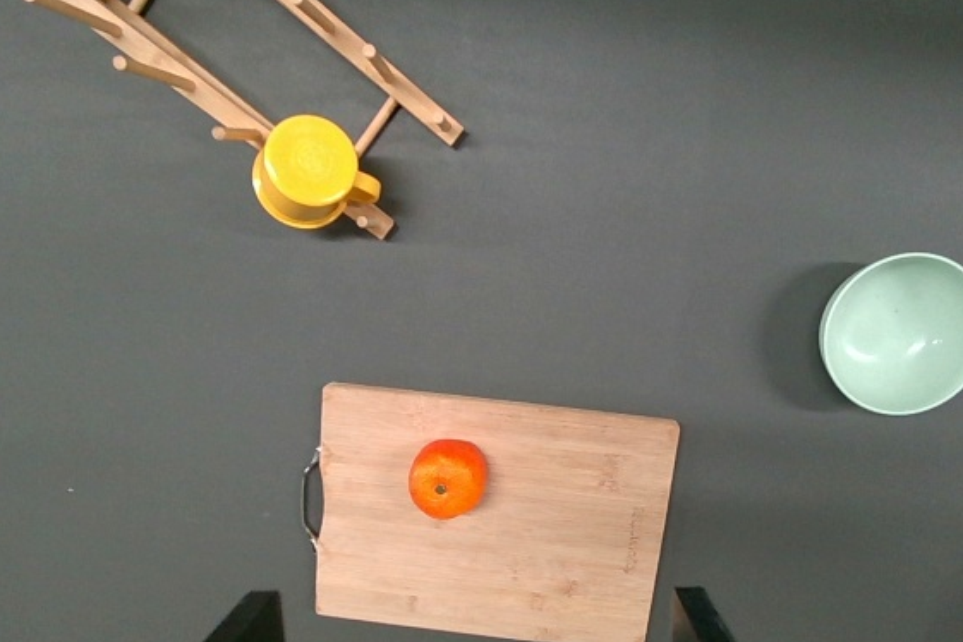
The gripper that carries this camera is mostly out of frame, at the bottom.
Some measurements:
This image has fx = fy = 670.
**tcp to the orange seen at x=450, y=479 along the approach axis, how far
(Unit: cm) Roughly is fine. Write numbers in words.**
forty centimetres

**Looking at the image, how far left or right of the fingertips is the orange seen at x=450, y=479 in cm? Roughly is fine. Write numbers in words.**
left: five centimetres

